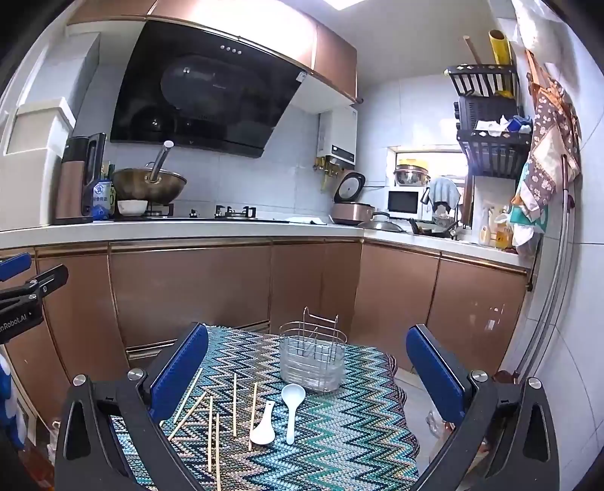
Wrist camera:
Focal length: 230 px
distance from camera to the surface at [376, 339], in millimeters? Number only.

1237

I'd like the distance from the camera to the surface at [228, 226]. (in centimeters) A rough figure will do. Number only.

72

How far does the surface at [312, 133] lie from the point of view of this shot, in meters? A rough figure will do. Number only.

1.61

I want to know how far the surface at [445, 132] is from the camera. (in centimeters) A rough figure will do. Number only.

133

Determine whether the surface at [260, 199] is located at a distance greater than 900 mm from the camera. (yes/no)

yes

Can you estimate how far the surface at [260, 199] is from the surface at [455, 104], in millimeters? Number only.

1321

